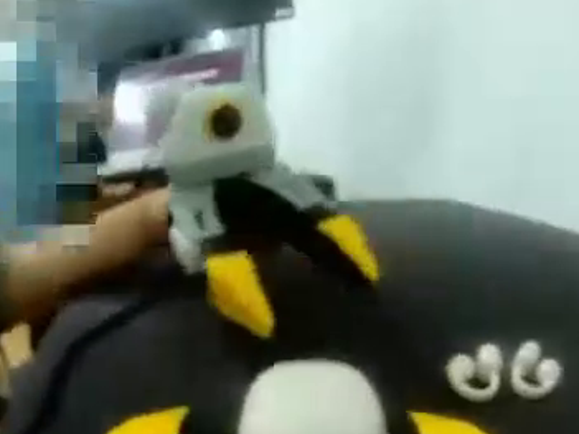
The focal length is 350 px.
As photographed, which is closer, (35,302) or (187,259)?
(187,259)

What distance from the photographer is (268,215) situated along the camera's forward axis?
23.4cm

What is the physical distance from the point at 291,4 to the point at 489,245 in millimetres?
548

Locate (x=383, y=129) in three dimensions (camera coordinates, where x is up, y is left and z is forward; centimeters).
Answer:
(27.0, -28.1, 101.2)

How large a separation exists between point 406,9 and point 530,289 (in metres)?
0.848

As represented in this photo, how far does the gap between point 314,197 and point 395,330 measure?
0.319 ft

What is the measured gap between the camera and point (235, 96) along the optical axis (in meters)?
0.217

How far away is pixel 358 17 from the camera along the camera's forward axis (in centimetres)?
102.4

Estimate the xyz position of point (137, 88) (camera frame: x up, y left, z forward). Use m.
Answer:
(0.334, 0.383, 0.787)

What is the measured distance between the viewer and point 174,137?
0.214 m

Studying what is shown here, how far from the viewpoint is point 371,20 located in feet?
3.141

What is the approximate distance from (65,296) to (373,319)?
0.271m

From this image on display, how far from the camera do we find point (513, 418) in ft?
0.351

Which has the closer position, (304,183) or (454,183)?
(304,183)

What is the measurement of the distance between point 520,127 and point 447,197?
0.927ft

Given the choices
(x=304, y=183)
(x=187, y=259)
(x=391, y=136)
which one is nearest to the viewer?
(x=187, y=259)

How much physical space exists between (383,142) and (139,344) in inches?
37.82

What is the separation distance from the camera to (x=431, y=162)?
830 mm

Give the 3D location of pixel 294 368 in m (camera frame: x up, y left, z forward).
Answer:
(-0.042, -0.001, 0.091)

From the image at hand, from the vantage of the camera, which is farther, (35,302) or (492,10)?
(492,10)

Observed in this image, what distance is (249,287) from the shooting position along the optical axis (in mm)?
155

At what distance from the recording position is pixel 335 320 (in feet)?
0.705

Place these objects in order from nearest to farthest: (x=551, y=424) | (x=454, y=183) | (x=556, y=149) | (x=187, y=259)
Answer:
(x=551, y=424) < (x=187, y=259) < (x=556, y=149) < (x=454, y=183)
